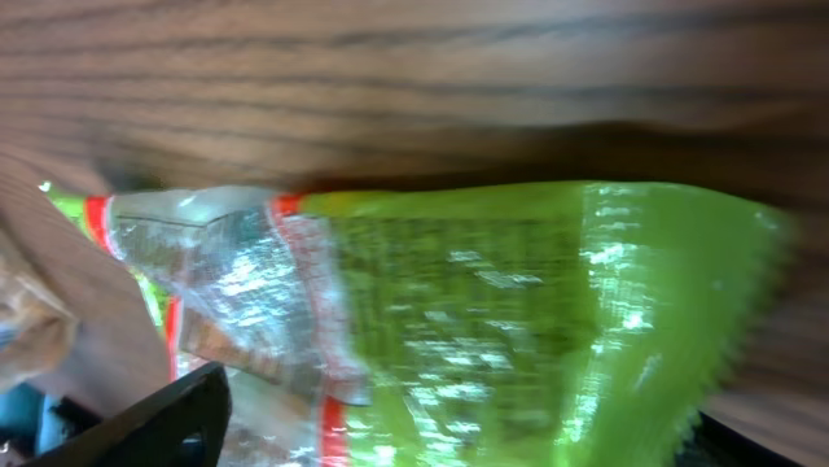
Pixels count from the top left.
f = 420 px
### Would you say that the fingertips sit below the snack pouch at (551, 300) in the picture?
yes

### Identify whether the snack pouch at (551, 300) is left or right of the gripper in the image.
right

